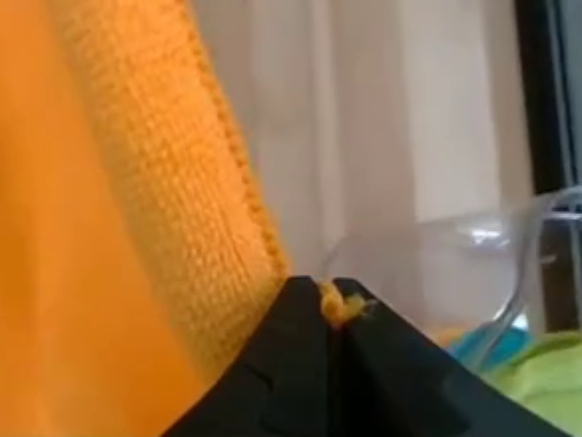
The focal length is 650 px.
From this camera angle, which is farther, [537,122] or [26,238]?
[537,122]

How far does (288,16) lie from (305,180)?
0.07m

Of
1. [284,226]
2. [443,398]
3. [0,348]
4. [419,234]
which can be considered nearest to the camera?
[443,398]

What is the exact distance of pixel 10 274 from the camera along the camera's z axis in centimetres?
20.3

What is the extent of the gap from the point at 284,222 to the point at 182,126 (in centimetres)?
16.5

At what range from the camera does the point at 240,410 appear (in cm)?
6.6

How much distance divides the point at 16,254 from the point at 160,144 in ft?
0.39

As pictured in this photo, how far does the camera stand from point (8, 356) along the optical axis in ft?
0.66

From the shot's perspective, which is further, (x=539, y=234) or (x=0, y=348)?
(x=539, y=234)

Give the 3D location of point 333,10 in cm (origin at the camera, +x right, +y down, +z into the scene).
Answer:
(1.9, -9.6, 30.0)

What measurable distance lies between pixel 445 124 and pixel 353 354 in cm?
27.9

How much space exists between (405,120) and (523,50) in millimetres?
114

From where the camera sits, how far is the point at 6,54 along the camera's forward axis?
8.11 inches

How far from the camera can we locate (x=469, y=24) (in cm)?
36.2

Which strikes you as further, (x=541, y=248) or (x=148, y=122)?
(x=541, y=248)

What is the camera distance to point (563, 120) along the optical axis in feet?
1.25

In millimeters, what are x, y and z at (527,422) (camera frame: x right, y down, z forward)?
(23, 20, 66)

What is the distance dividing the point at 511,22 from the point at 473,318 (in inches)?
6.89

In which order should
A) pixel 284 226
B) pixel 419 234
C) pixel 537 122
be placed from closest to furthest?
pixel 284 226 → pixel 419 234 → pixel 537 122

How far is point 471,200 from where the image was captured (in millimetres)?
352

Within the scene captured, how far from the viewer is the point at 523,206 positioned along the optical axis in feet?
1.25

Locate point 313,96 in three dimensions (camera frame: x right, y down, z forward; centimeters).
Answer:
(1.0, -5.4, 29.0)

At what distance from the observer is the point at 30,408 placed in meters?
0.20
